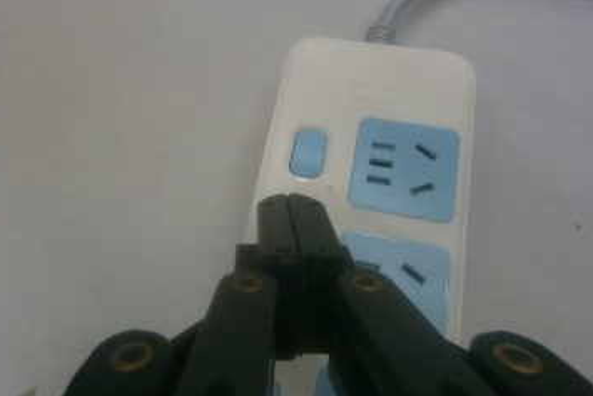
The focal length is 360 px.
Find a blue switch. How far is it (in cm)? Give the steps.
Pixel: (311, 139)
Edge pixels: (292, 150), (323, 155)
Apparent size = √((323 − 292)² + (155 − 150)²) = 31 px
Physical size ≈ 1.1 cm
Depth = focal length × physical size / apparent size = 360 × 1.1 / 31 = 12.8 cm
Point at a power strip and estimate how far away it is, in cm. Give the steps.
Pixel: (369, 146)
Edge pixels: (259, 175), (468, 198)
Apparent size = √((468 − 259)² + (198 − 175)²) = 210 px
Physical size ≈ 7.0 cm
Depth = focal length × physical size / apparent size = 360 × 7.0 / 210 = 12.0 cm
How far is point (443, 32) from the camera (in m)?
0.170
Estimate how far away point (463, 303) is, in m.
0.137
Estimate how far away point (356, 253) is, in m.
0.117
